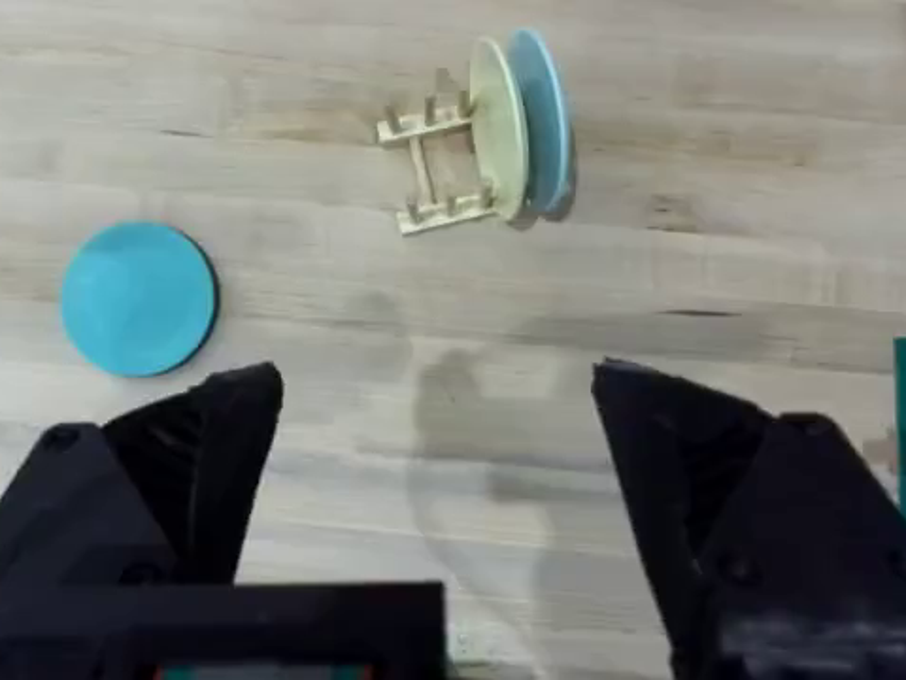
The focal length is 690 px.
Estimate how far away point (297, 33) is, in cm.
52.1
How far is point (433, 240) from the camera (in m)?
0.510
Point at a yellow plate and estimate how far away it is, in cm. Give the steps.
Pixel: (497, 116)
Edges: (487, 37), (510, 217)
Apparent size = √((510 − 487)² + (217 − 37)²) = 181 px
True size ≈ 10.9 cm
Distance from the camera = focal length × true size ÷ apparent size = 690 × 10.9 ÷ 181 = 41.6 cm
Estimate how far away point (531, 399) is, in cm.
50.2
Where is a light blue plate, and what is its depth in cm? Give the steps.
Pixel: (136, 293)
Edges: (61, 298), (216, 298)
Apparent size = 216 − 61 = 155 px
True size ≈ 11.7 cm
Distance from the camera = focal length × true size ÷ apparent size = 690 × 11.7 ÷ 155 = 52.1 cm
